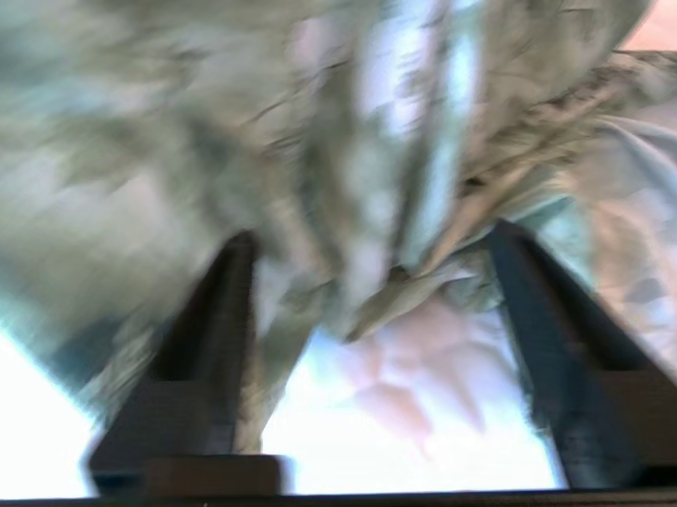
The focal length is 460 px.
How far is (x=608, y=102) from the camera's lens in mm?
328

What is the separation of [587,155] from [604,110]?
1.60 inches

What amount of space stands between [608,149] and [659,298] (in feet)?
0.368

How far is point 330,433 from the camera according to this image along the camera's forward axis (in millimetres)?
263

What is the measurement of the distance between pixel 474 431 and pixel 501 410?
0.064ft

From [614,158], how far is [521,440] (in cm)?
20.3

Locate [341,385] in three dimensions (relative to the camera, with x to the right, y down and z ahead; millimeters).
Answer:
(2, 82, 280)

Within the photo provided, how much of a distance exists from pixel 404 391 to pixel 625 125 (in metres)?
0.243

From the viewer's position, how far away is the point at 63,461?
0.275 metres

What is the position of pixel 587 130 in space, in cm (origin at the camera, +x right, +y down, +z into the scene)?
(17.1, -8.5, 31.7)

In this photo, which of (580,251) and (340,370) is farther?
(340,370)

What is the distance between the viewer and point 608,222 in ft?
0.954

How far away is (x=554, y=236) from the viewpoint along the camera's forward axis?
0.208m

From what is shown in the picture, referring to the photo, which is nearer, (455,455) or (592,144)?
(455,455)

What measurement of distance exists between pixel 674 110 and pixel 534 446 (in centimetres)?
27.6

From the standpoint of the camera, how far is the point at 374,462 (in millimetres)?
248

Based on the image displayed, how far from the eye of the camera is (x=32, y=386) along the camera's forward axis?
31.2 centimetres

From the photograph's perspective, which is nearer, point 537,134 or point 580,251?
point 580,251

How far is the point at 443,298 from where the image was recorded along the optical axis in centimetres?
30.7

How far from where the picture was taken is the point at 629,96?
0.336m

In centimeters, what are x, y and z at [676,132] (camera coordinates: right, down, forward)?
(24.0, -8.6, 32.6)
